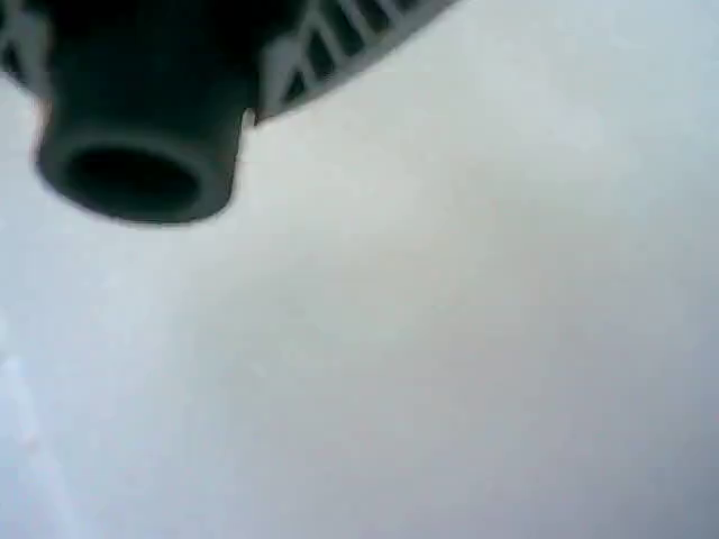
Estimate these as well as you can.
Question: Along the viewing direction, how far away is pixel (426, 49) (inches)?
Answer: 5.8 inches

Question: From the camera, how far is pixel (449, 42) (inches)?
Answer: 5.8 inches

